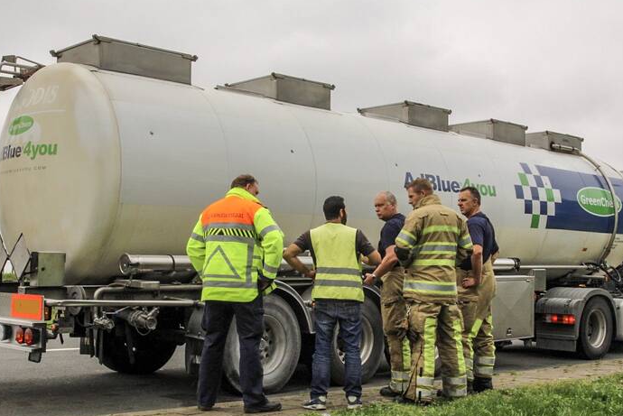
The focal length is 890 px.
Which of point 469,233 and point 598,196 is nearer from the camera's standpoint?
point 469,233

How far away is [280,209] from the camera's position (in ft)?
30.8

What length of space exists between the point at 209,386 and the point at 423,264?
2.11m

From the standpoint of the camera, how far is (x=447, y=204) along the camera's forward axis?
1127 cm

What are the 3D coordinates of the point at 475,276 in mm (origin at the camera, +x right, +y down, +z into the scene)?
(1578, 661, 8514)

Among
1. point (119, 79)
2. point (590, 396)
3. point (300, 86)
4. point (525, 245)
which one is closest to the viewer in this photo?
point (590, 396)

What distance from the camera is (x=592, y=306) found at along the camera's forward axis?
13.3 m

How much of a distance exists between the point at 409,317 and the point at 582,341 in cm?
621

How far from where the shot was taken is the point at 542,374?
1017cm

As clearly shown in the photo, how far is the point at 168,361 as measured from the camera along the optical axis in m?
11.2

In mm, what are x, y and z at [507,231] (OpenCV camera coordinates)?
(2714, 325, 12232)

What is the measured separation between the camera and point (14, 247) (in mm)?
8313

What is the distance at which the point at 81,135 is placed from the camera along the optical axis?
8.25m

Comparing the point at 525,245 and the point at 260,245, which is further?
the point at 525,245

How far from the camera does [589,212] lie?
45.6 ft

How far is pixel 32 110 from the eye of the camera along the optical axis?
8.85m

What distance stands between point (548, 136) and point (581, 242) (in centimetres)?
185

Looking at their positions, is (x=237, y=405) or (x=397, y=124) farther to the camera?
(x=397, y=124)

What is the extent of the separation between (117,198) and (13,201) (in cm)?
152

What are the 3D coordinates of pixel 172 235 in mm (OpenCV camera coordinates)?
(-1345, 272, 8590)

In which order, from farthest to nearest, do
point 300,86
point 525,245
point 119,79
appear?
point 525,245, point 300,86, point 119,79

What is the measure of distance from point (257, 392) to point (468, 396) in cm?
189

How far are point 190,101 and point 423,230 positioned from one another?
112 inches
